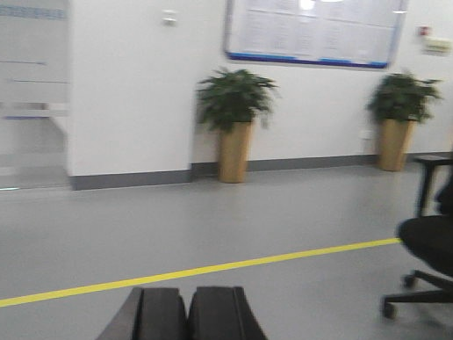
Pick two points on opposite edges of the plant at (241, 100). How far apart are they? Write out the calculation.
True size ≈ 61.2 cm
Edges: (199, 98), (270, 103)
Size in the image = √((270 - 199)² + (103 - 98)²) = 71 px
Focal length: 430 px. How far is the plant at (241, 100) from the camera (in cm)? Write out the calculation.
Distance from the camera = focal length × true size / size in the image = 430 × 61.2 / 71 = 370.6 cm
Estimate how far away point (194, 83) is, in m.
3.458
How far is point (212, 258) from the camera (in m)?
2.276
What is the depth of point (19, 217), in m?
2.688
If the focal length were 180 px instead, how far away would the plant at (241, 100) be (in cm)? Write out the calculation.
Distance from the camera = focal length × true size / size in the image = 180 × 61.2 / 71 = 155.2 cm
